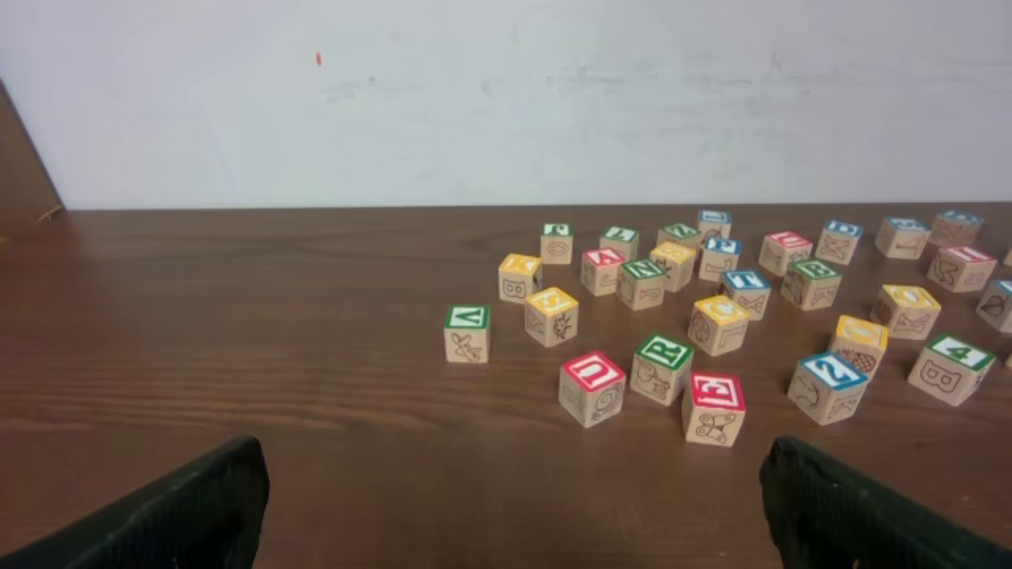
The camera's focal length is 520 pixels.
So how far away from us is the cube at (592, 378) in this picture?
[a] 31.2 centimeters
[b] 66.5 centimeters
a
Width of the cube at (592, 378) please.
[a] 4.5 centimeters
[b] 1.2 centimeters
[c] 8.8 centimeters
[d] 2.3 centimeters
a
